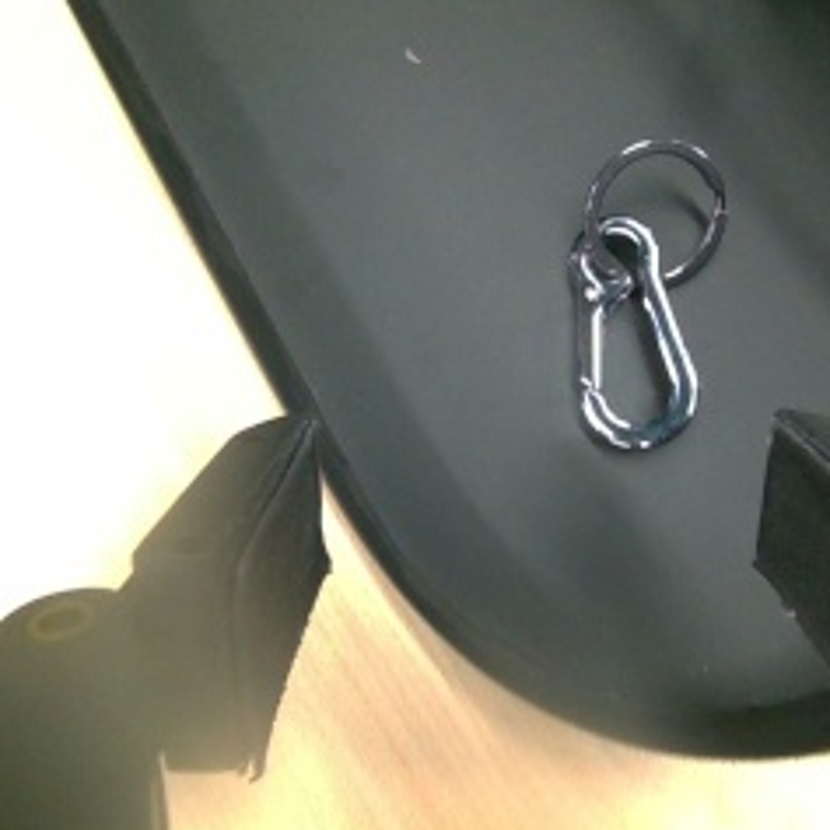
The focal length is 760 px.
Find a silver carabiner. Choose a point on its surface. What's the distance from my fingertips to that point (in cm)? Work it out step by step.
Where the fingertips would meet: at (535, 464), depth ≈ 11.2 cm
Silver carabiner: at (604, 288), depth ≈ 16.3 cm
Forward = object depth − fingertip depth = 16.3 − 11.2 = 5.1 cm
Right of the fingertips ≈ 1.9 cm
Down from the fingertips ≈ -3.5 cm
Total distance = √(forward² + right² + down²) = √(5.1² + 1.9² + (-3.5)²) = 6.5 cm
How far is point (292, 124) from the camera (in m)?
0.170
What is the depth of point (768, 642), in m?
0.152
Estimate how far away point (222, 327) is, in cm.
16.5
